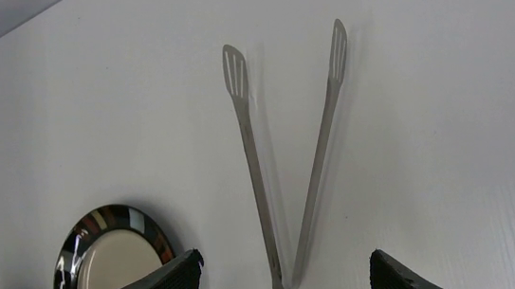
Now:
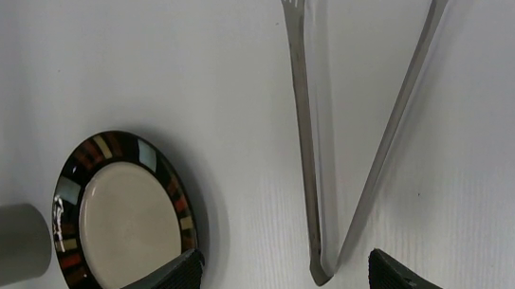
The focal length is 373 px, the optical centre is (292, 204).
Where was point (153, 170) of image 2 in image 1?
[142, 231]
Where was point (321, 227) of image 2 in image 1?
[279, 256]
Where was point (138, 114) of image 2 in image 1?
[128, 190]
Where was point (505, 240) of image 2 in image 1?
[410, 240]
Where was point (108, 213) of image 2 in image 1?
[104, 276]
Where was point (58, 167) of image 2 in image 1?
[58, 245]
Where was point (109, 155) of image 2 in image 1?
[104, 226]
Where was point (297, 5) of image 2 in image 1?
[242, 96]
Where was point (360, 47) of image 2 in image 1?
[289, 120]
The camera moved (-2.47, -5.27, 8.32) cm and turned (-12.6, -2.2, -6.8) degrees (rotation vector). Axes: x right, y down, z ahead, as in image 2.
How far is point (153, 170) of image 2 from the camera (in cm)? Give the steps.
Same point in image 1: (142, 231)
Lens distortion: small
Without the rotation = (142, 231) rotated by (12.6, 2.2, 6.8) degrees = (159, 132)
Shift in y = 132 - 170 = -38 px
Pixels from centre = 132 - 204 = -72 px
Depth = (focal length · move down - pixels from centre · move ahead) / shift = (373 · (-5.27) - (-72) · 8.32) / (-38) = (-1965.71 - (-599.04)) / (-38) = -1366.67 / (-38) = 36.0 cm
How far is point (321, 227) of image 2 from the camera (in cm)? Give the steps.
Same point in image 1: (279, 256)
Lens distortion: small
Without the rotation = (279, 256) rotated by (12.6, 2.2, 6.8) degrees = (292, 173)
Shift in y = 173 - 227 = -54 px
Pixels from centre = 173 - 204 = -31 px
Depth = (focal length · move down - pixels from centre · move ahead) / shift = (373 · (-5.27) - (-31) · 8.32) / (-54) = (-1965.71 - (-257.92)) / (-54) = -1707.79 / (-54) = 31.6 cm
